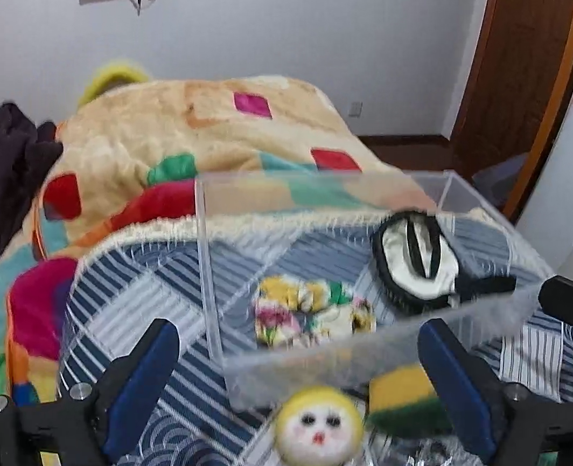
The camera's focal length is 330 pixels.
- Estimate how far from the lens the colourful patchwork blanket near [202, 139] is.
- Roughly 601 mm
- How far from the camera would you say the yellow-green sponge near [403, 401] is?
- Roughly 158 mm
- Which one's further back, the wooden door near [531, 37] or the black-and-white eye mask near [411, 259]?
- The wooden door
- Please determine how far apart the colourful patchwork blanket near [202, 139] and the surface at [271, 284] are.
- Roughly 446 mm
